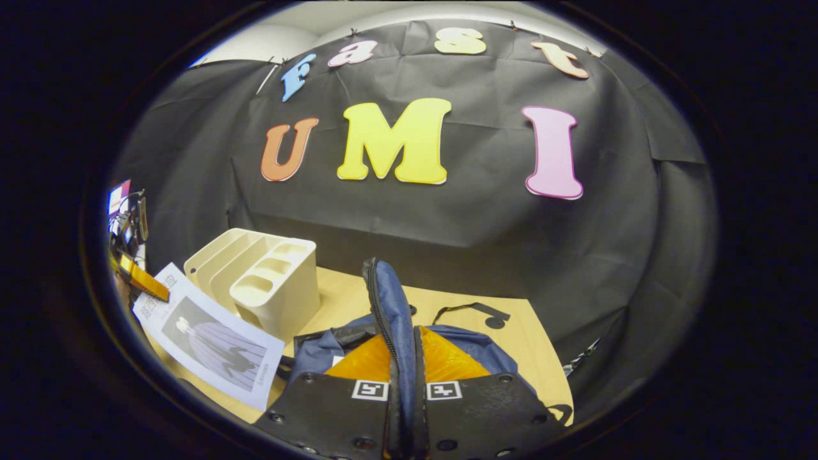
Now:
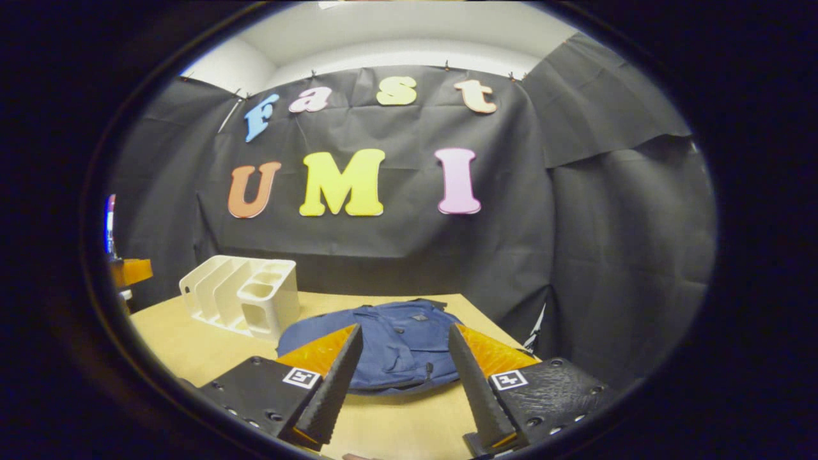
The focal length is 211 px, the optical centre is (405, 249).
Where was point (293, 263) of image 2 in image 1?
[312, 245]
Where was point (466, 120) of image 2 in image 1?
[555, 80]
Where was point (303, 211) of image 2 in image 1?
[341, 173]
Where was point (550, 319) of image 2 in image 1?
[606, 346]
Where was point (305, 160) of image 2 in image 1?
[346, 112]
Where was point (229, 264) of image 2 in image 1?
[244, 240]
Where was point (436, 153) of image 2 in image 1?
[523, 110]
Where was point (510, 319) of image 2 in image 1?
[569, 339]
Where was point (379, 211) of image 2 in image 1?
[441, 178]
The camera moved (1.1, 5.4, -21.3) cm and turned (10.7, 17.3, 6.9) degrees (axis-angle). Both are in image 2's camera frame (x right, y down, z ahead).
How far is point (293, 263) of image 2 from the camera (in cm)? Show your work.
Match in image 1: (312, 245)
Lens distortion: too large to triangulate
Depth by eye ≈ 56.9 cm
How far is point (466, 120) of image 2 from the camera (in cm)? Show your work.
Match in image 1: (555, 80)
Lens distortion: too large to triangulate
Depth by eye ≈ 73.4 cm
